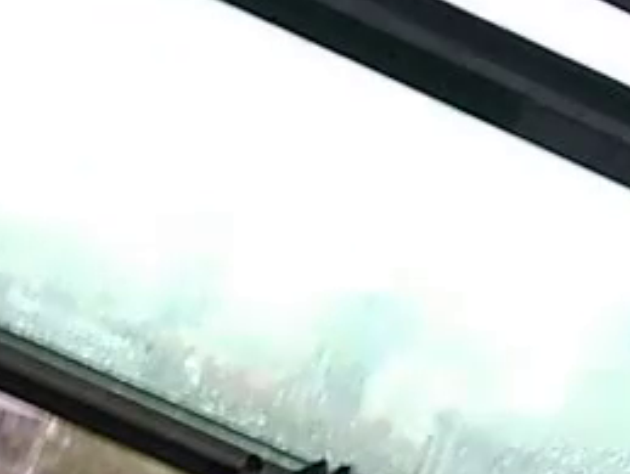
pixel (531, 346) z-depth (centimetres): 86.1
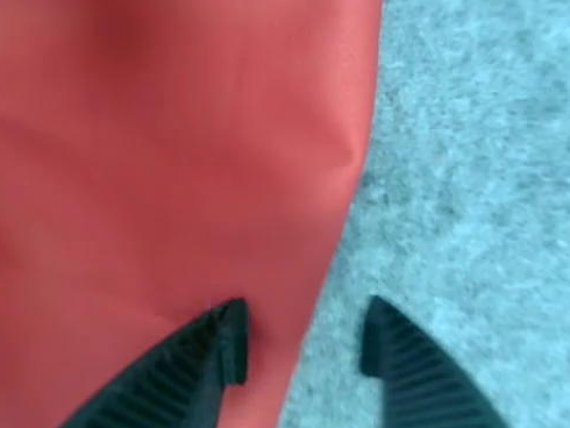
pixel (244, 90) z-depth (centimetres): 14.1
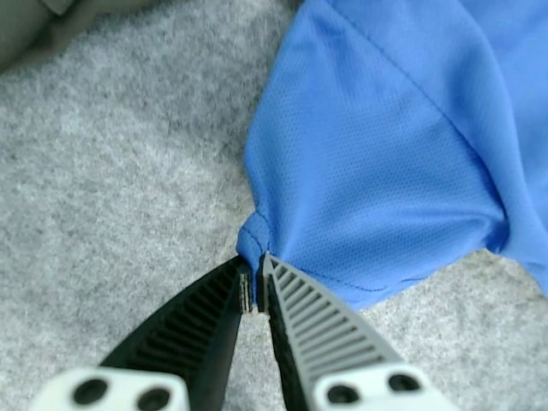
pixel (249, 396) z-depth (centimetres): 18.7
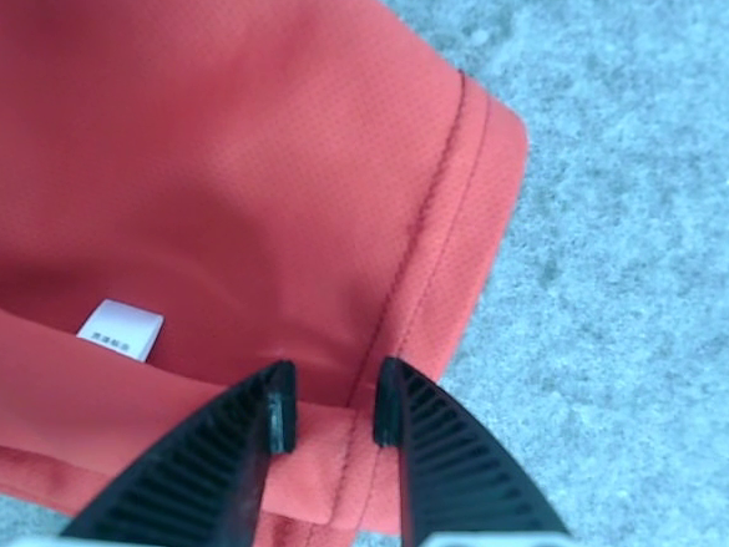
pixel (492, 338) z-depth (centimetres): 15.1
